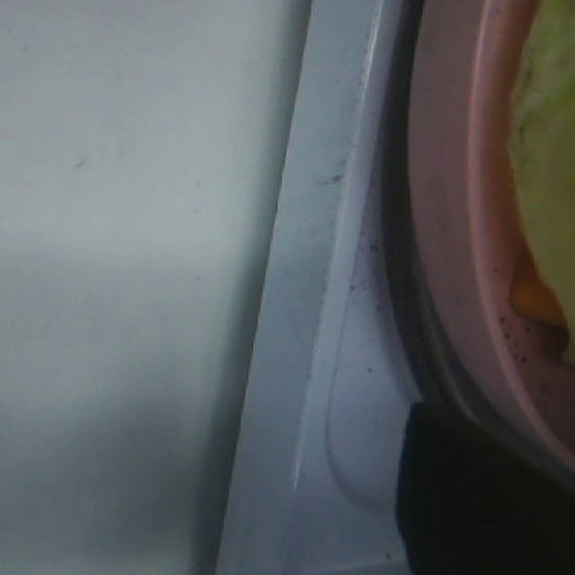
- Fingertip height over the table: 0.103 m
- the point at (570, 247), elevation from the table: 0.077 m
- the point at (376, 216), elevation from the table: 0.048 m
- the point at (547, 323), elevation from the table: 0.069 m
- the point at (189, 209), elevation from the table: 0.000 m
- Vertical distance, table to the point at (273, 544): 0.049 m
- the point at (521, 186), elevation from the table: 0.072 m
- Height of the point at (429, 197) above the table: 0.077 m
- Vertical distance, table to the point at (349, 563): 0.047 m
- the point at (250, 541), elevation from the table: 0.039 m
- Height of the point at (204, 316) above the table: 0.000 m
